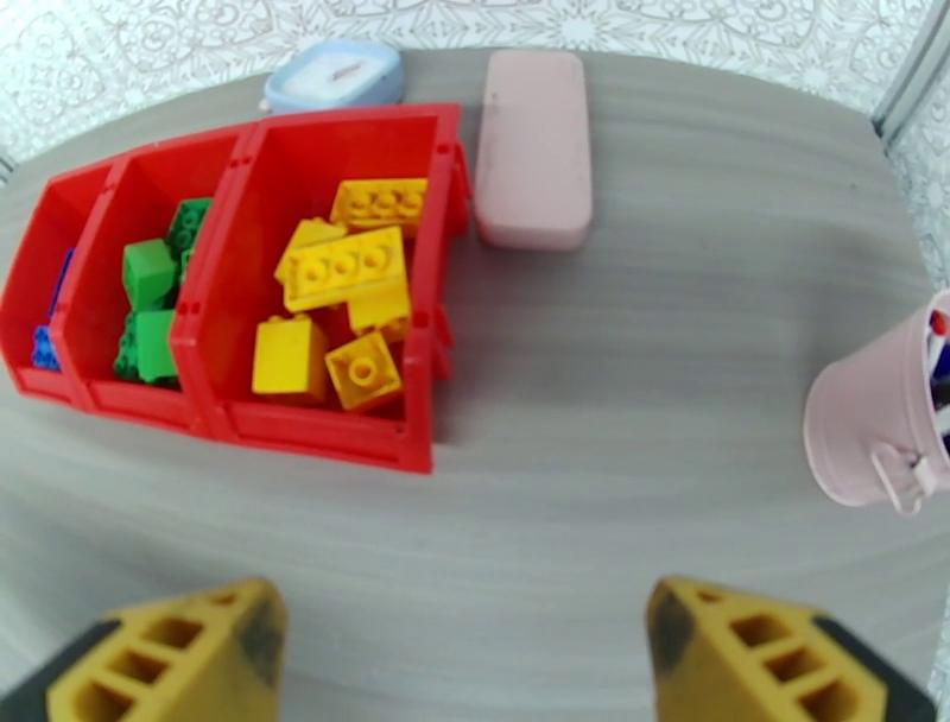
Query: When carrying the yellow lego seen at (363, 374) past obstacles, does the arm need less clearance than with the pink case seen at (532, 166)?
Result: Yes
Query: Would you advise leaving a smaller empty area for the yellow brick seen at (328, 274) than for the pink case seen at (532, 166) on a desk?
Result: Yes
